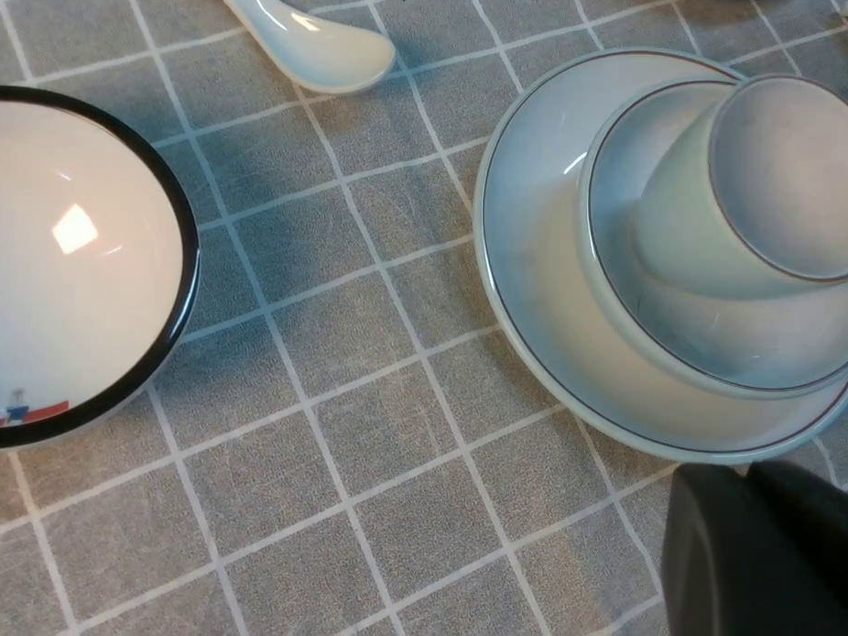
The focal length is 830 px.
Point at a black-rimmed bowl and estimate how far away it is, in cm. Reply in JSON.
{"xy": [0, 259], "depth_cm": 27.1}
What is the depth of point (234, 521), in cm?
28.7
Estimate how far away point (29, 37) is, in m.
0.320
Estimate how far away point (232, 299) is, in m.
0.309
